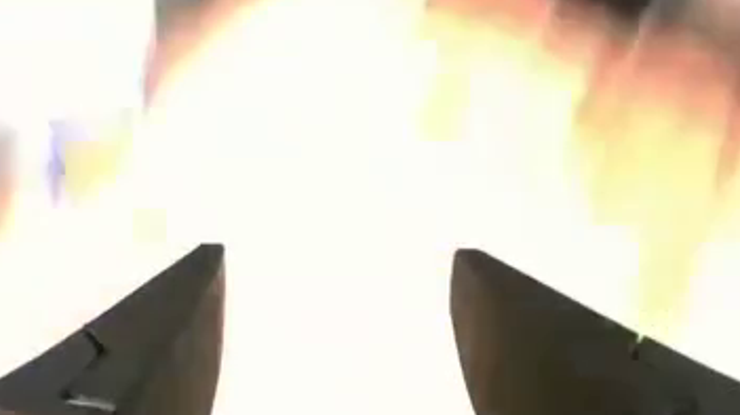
### Which one is more distant from the lens: pixel (620, 354) or pixel (648, 319)?
Pixel (648, 319).

### Which one is more distant from the lens: pixel (439, 281) or pixel (515, 361)?
Pixel (439, 281).

### need distance pixel (439, 281) to pixel (620, 354)
No need to be exact.
About 52 centimetres.

### Depth to pixel (530, 312), please. No need to be exact.
About 8 centimetres.

### What depth does the camera see pixel (644, 359) at? No need to be exact.
About 7 centimetres.

### Now find how far pixel (530, 312) is from pixel (648, 319). No need to be exact.
About 58 centimetres.

